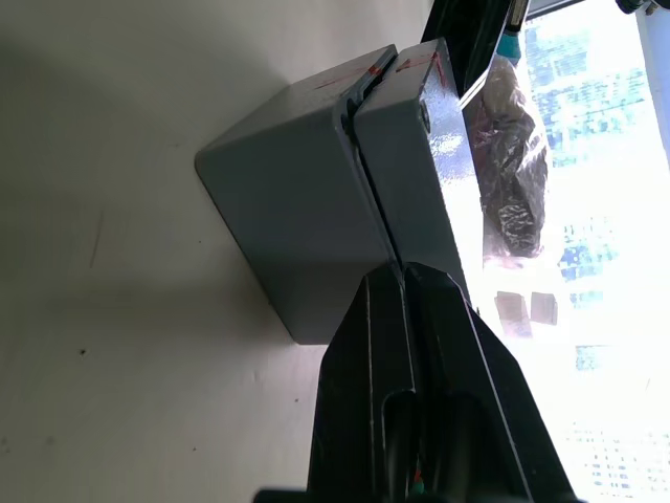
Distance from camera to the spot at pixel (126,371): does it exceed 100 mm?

no

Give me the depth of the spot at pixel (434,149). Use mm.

89 mm

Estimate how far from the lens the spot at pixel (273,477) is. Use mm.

113 mm

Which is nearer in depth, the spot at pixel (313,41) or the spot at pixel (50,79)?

the spot at pixel (50,79)

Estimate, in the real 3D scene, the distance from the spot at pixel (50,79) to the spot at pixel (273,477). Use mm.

109 mm

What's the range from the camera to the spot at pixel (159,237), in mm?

90 mm

